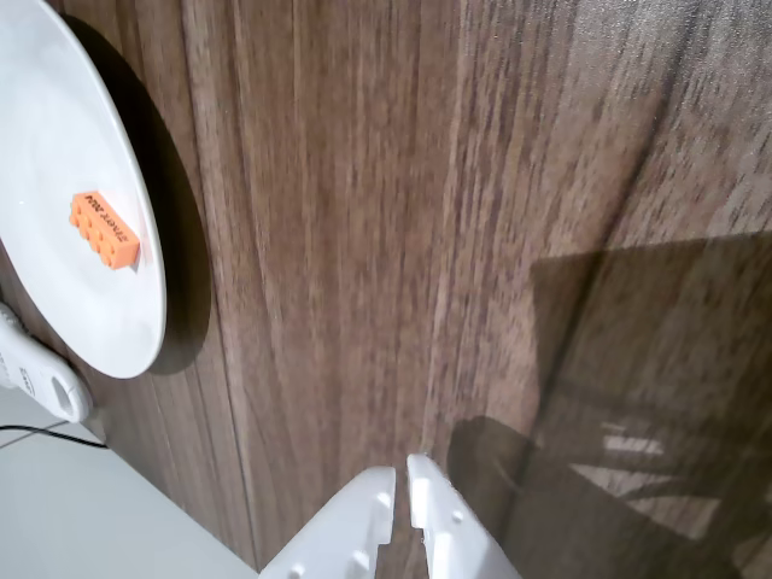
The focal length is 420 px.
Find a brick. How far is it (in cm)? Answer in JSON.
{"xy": [105, 229], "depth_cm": 20.2}
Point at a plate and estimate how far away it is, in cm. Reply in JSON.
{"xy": [72, 302], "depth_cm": 27.6}
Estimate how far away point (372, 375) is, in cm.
15.6
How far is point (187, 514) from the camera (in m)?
0.371
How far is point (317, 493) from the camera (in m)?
0.210
